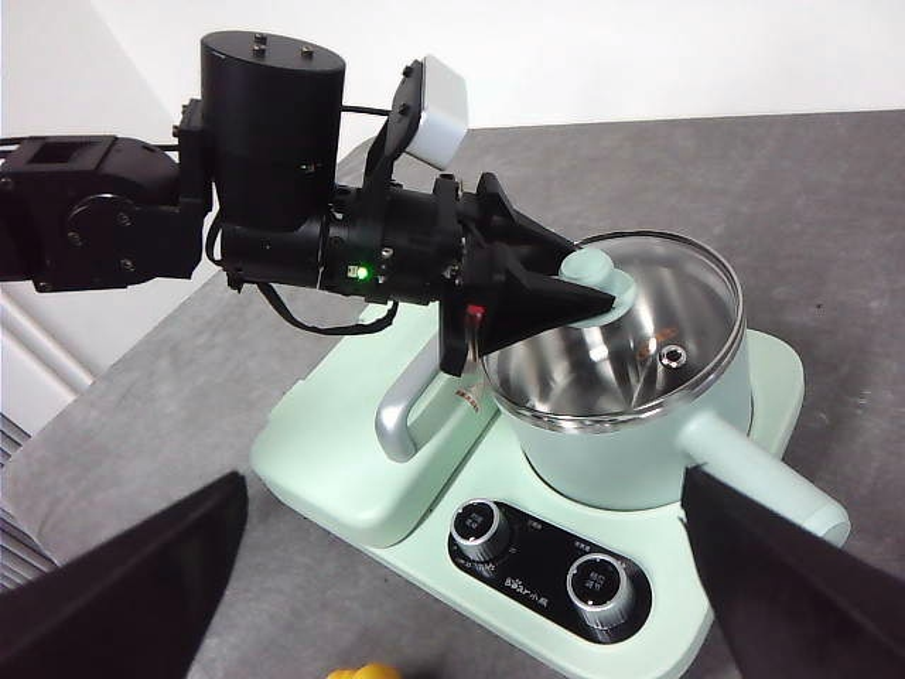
Q: In the gripper's own frame, where vertically is the knob at 478,529 compared with the gripper's line of pointing? Report lengths in centimeters.
A: down: 18.1 centimetres
Q: camera to the lid at 652,374 distance pls
Report lengths in centimeters.
A: approx. 35.8 centimetres
Q: Project the fingertip-to-knob at 478,529 vector onto the approach axis: how long is it? Report lengths in centimeters.
A: approx. 22.0 centimetres
Q: Which way should the end effector shift to line up with the lid at 652,374, left or right?
A: right
